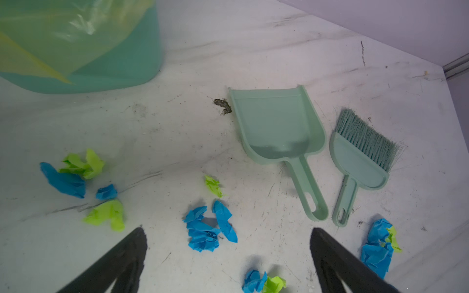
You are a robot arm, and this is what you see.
[request] Swiping the sage-green dustpan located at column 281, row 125 away from the gripper: right or left, from the camera's view?
[reply] Right.
[request] Is the statement 'the sage-green dustpan is to the left of the gripper, as the camera sees it' true or false?
[reply] False.
